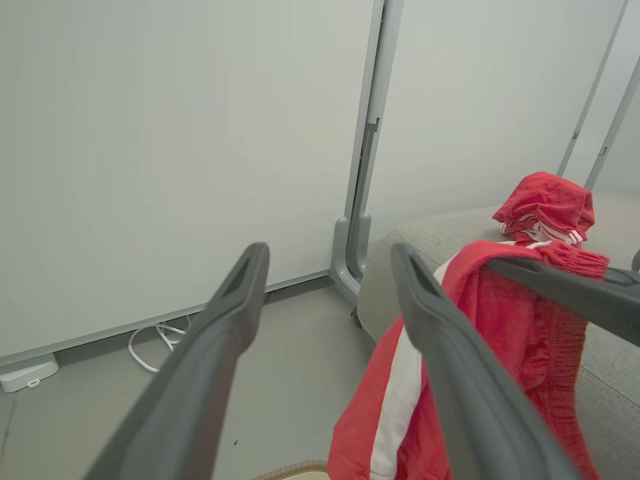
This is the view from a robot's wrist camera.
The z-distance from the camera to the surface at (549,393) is 17.2cm.
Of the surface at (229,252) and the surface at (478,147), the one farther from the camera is the surface at (478,147).
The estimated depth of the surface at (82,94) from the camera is 49.0cm.
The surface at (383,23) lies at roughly 67.4cm from the camera.
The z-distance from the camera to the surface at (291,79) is 63.2cm.
